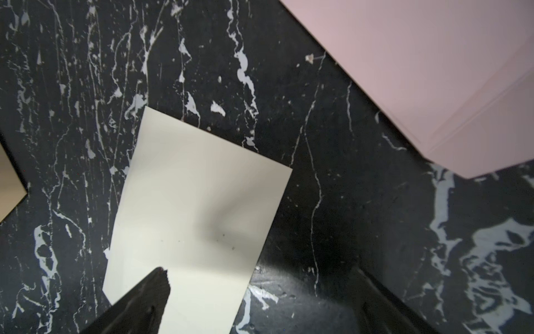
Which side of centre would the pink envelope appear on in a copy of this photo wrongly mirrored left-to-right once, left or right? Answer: left
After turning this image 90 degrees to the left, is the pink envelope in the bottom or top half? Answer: top
